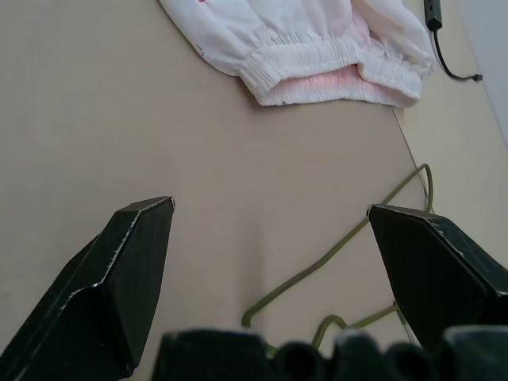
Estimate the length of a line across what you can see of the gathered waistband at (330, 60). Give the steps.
Real size ≈ 4.7 cm
Edge pixels: (330, 38), (330, 99)
Size in the image = 99 - 38 = 61 px
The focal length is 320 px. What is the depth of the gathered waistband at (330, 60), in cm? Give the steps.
Depth = focal length · real size / size in the image = 320 · 4.7 / 61 = 24.7 cm
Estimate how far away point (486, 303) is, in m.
0.056
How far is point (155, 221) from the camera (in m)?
0.083
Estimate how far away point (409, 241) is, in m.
0.077
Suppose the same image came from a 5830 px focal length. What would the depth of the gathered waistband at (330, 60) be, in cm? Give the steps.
Depth = focal length · real size / size in the image = 5830 · 4.7 / 61 = 449.2 cm
